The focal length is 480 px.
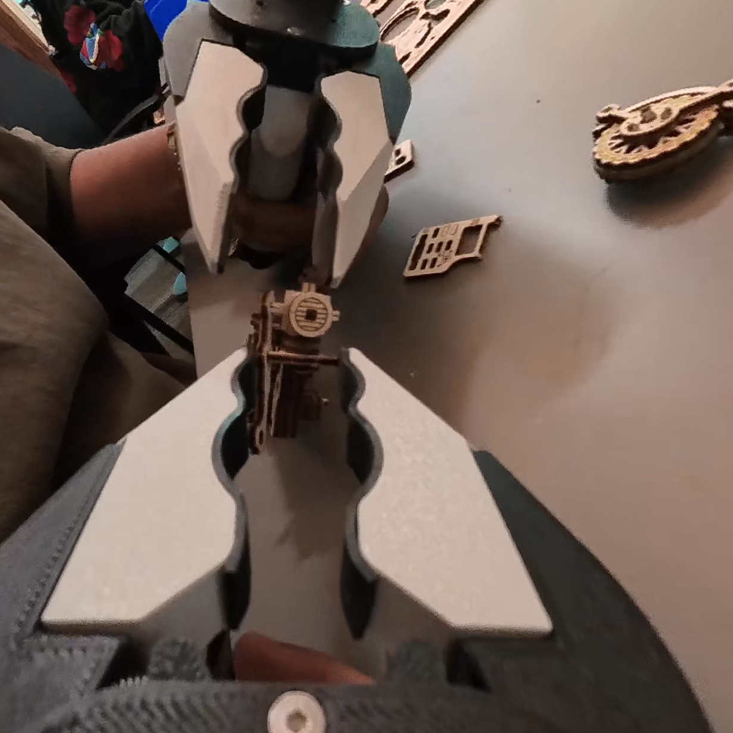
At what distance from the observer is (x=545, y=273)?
0.19m

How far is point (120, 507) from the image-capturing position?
0.240ft

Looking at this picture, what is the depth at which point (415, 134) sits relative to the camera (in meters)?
0.29

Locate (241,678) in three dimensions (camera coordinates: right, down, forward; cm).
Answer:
(-3.4, 8.4, 12.0)

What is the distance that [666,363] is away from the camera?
0.15 metres

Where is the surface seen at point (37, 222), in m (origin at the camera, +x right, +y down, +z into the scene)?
(-0.242, -0.104, 0.324)

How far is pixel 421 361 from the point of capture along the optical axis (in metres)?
0.20

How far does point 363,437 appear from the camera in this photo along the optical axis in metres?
0.10

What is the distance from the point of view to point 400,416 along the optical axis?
104mm

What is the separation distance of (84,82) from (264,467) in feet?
4.31

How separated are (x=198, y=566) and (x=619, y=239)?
176 millimetres

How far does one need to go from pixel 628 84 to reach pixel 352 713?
10.01 inches

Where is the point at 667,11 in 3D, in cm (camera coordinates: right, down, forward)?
(12.4, -15.0, 23.6)

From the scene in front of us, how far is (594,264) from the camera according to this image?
18.3 cm

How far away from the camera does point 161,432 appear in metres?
0.09
